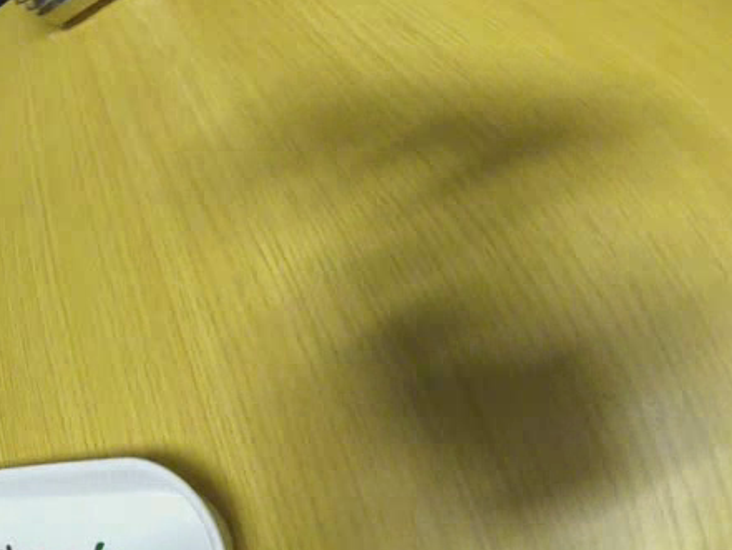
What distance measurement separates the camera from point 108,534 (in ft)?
0.424

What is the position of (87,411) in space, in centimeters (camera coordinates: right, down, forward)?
(-9.0, 4.8, 15.1)

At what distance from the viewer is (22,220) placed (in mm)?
194

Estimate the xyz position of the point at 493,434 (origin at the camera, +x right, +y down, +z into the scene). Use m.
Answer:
(0.032, 0.042, 0.122)

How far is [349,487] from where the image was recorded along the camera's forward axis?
0.124 meters

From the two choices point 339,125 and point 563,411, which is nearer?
point 563,411

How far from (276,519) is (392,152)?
12.4 centimetres

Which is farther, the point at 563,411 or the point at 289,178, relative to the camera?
the point at 289,178

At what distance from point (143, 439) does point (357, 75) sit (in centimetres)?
15.4

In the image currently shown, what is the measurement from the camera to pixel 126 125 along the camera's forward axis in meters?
0.197

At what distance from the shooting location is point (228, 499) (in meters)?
0.129

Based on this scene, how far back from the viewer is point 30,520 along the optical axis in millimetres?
138

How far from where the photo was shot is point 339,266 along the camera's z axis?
15.0 cm

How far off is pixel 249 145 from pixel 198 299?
0.064 meters

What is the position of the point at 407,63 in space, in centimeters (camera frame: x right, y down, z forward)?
(1.8, -8.5, 17.1)

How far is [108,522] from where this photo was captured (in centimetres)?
13.1

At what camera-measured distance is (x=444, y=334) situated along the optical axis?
0.440 feet

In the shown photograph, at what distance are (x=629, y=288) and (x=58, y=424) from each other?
183mm

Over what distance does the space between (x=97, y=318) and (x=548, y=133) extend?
0.160 meters

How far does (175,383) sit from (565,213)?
0.408 ft
